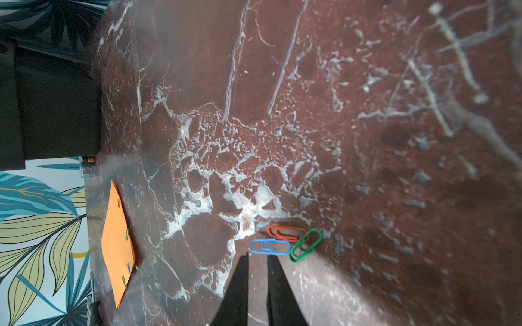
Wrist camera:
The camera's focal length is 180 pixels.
> Which of the orange document or the red paperclip at pixel (291, 238) would come nearer the other if slid rightward in the camera's view?
The orange document
> Moving at the same steady speed straight from the camera, which could the gripper reach first, the orange document or the red paperclip at pixel (291, 238)?
The red paperclip
> Looking through the wrist camera, on which side of the gripper would you find the orange document: left or right?
Left
> Does reaching the green paperclip at pixel (294, 258) with the camera take a longer move than reaching the orange document?
No
